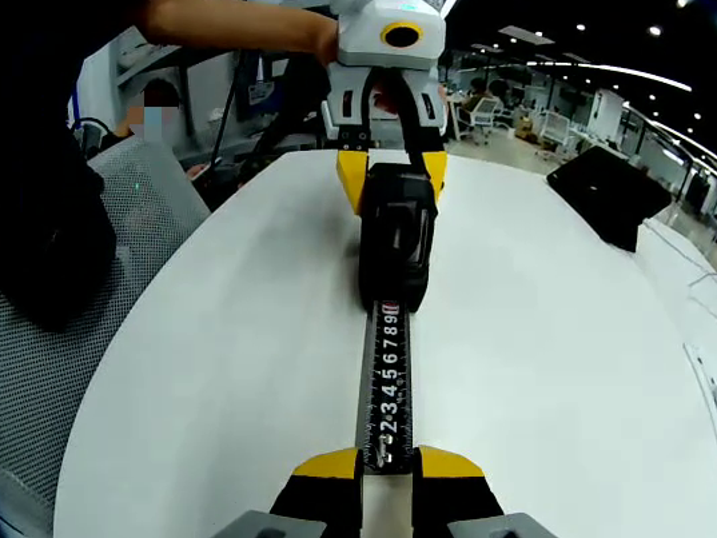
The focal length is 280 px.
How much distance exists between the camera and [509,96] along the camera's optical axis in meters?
4.118

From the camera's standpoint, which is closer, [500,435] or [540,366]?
[500,435]

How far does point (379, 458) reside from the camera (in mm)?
105

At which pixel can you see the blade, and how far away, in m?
[389, 385], 0.134 m

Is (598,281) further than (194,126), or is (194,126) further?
(194,126)

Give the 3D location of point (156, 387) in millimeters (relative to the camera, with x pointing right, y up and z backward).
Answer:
(-141, -73, -145)

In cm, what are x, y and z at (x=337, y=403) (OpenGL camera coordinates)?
(-1.3, -7.3, -14.2)

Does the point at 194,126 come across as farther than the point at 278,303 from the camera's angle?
Yes

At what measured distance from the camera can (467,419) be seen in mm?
130

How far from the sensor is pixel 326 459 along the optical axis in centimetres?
8.2

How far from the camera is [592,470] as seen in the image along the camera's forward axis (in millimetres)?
90

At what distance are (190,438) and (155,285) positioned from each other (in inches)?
6.75

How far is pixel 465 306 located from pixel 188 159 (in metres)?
1.415

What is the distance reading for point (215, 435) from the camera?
124 mm

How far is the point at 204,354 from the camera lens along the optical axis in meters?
0.168

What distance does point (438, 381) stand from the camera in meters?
0.151

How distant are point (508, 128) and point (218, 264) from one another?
560.0 cm

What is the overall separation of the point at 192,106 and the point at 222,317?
2129mm
